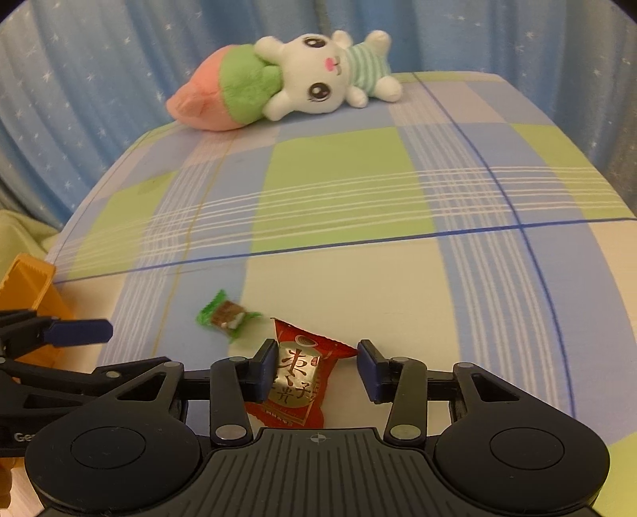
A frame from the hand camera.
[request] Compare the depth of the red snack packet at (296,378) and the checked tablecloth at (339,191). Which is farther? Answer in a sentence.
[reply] The checked tablecloth is more distant.
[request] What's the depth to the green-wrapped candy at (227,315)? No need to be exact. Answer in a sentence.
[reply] It's 19 cm away.
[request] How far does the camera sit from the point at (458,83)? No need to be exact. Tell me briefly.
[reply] Estimated at 37 cm.
